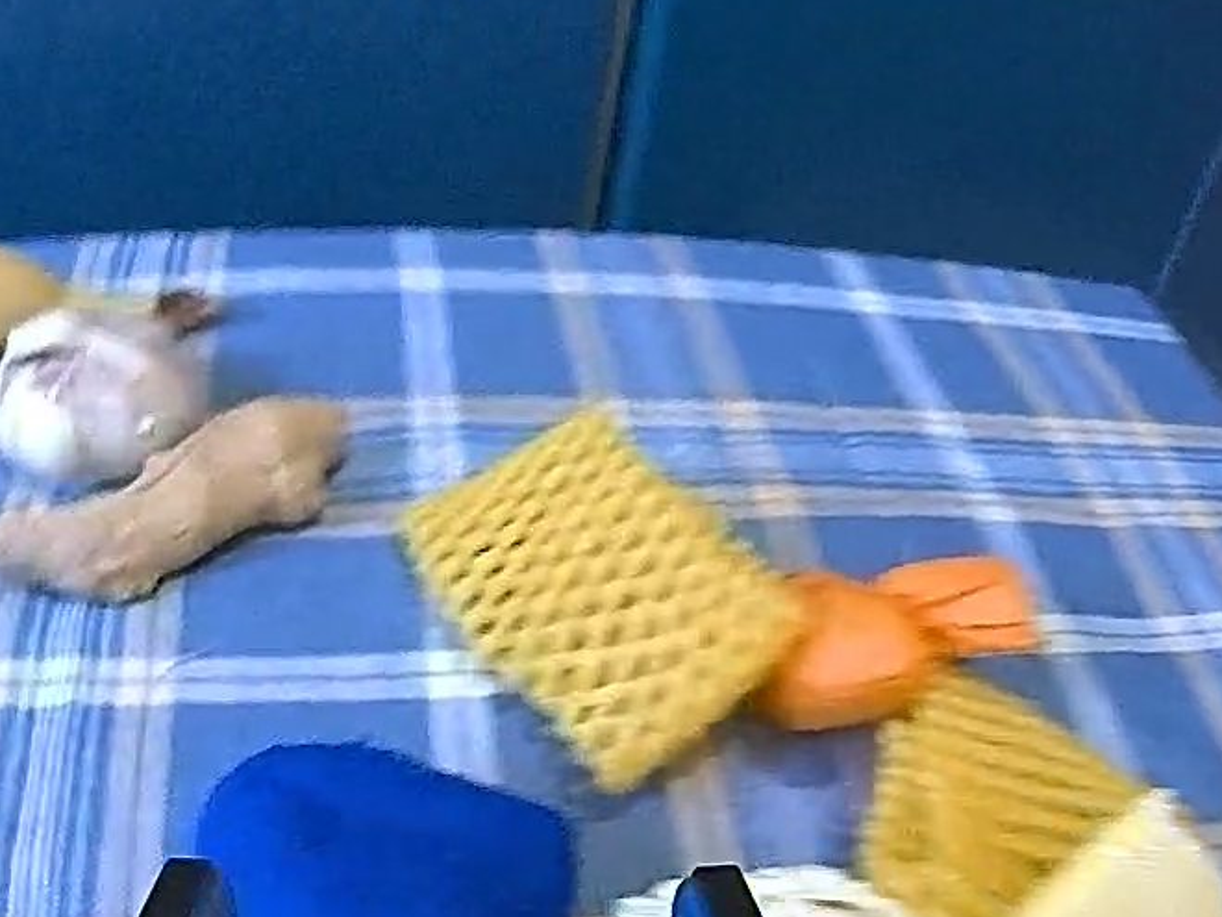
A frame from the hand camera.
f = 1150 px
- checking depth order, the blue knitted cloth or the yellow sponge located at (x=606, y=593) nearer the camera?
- the blue knitted cloth
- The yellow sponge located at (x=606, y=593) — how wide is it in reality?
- 0.054 m
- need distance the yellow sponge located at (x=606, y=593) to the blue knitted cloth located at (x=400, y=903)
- 0.084 m
